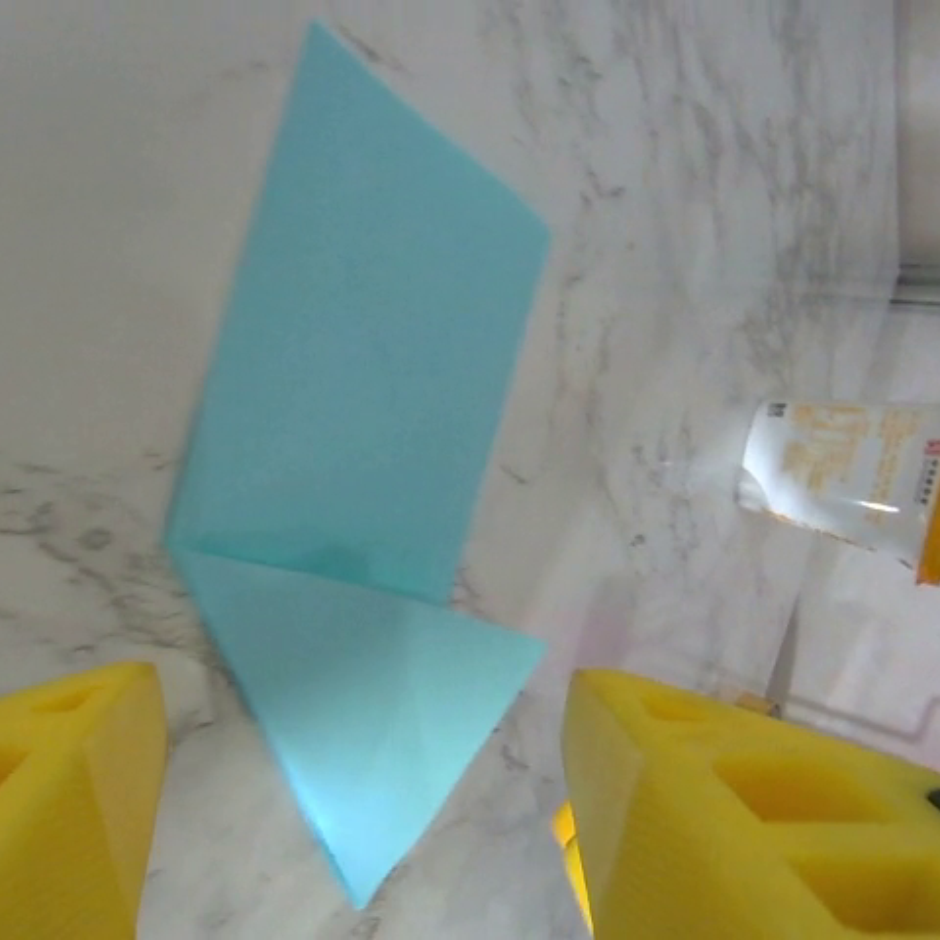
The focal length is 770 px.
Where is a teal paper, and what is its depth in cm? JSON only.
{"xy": [392, 259], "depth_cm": 17.1}
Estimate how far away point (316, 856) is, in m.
0.20
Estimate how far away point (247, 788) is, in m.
0.17
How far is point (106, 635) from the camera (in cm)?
13.5
